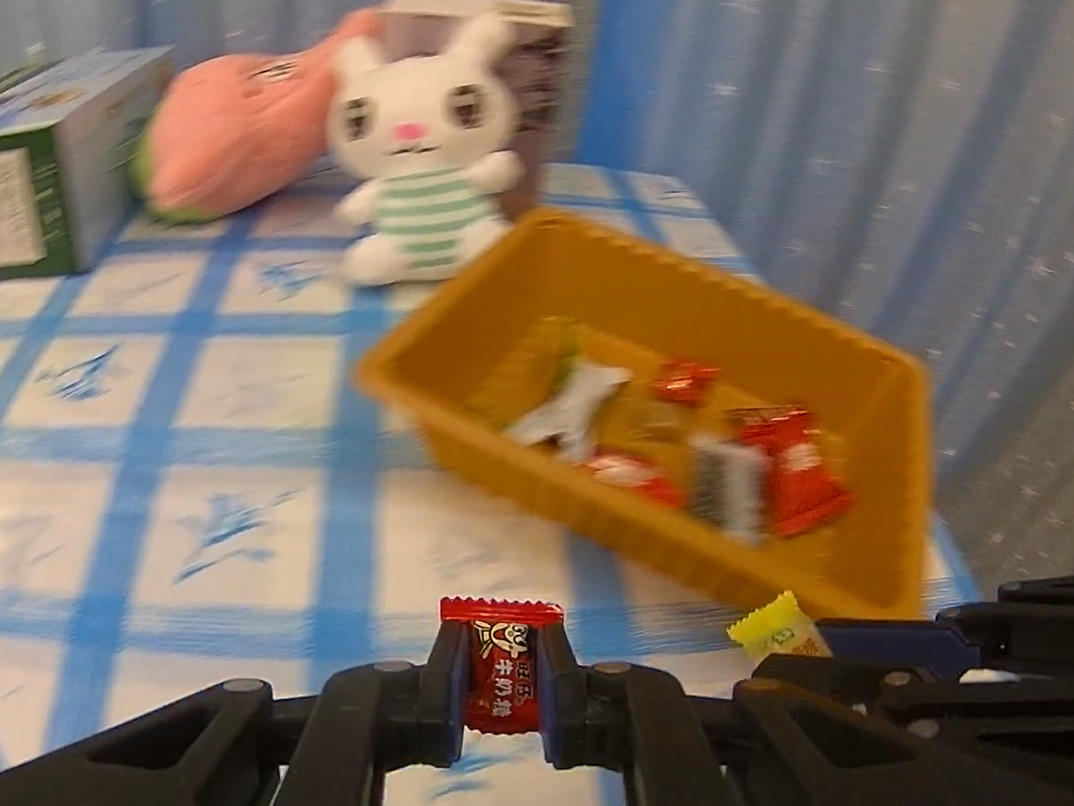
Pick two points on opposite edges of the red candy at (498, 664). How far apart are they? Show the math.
True size ~ 3.0 cm
Edges: (495, 733), (502, 600)
Apparent size = sqrt((502 - 495)**2 + (733 - 600)**2) = 133 px
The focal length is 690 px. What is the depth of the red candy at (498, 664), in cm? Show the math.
Depth = focal length * true size / apparent size = 690 * 3.0 / 133 = 15.6 cm
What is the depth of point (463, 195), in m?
0.424
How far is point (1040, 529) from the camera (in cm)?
94.0
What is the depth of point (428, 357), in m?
0.336
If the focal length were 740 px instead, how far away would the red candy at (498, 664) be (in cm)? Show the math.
Depth = focal length * true size / apparent size = 740 * 3.0 / 133 = 16.7 cm
